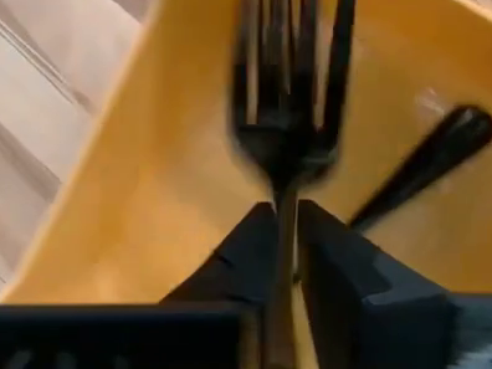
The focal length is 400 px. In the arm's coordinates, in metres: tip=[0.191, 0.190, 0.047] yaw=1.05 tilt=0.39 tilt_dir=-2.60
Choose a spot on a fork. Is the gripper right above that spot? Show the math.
Fork: pixel (290, 144)
Going straight down, the gripper lands at: (314, 180)
Offset right in the image: about -0.006 m
Offset up in the image: about 0.015 m
Image right, in the arm's axes = (cos(yaw), sin(yaw)) = (cos(1.05), sin(1.05)) = (0.498, 0.867)
Image up, in the arm's axes = (-sin(yaw), cos(yaw)) = (-0.867, 0.498)
Move = offset right * image right + offset up * image up = -0.006 * (0.498, 0.867) + 0.015 * (-0.867, 0.498) = (-0.016, 0.002) m
Target = tip + move = (0.191, 0.190) + (-0.016, 0.002) = (0.175, 0.192) m
Length of the move = sqrt((-0.016)^2 + 0.002^2) = 0.016 m
Lined up (within 0.02 m)? 0.016 < 0.02, so yes
